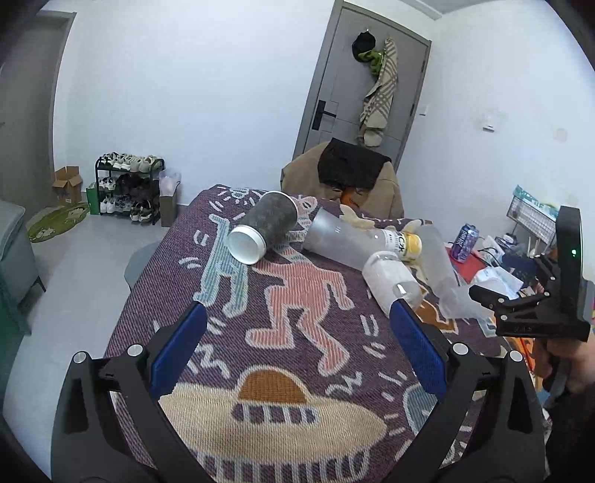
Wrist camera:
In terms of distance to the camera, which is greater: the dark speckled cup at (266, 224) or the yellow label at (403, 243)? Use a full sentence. When the dark speckled cup at (266, 224) and the yellow label at (403, 243) are compared by camera distance, the farther is the yellow label.
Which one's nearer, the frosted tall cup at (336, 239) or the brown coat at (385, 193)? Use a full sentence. Comparing the frosted tall cup at (336, 239) with the brown coat at (385, 193), the nearer to the camera is the frosted tall cup.
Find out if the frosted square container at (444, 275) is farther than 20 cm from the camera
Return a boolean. true
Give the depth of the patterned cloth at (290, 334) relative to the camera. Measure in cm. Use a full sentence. Seen from the camera, the patterned cloth at (290, 334) lies at a depth of 26 cm.
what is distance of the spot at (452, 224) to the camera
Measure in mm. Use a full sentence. The depth of the spot at (452, 224) is 1147 mm.
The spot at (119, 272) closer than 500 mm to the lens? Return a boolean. false
